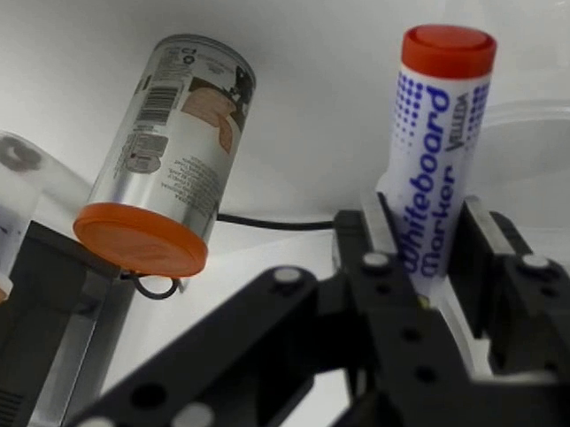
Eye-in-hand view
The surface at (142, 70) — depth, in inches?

That's 16 inches.

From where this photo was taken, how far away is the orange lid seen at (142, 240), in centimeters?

33 centimeters from the camera.

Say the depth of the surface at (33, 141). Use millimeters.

554 millimeters, roughly.

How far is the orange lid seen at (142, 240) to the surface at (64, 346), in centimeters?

Just about 49 centimeters.

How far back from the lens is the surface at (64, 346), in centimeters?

Roughly 76 centimeters from the viewpoint.

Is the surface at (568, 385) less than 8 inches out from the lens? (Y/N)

Y

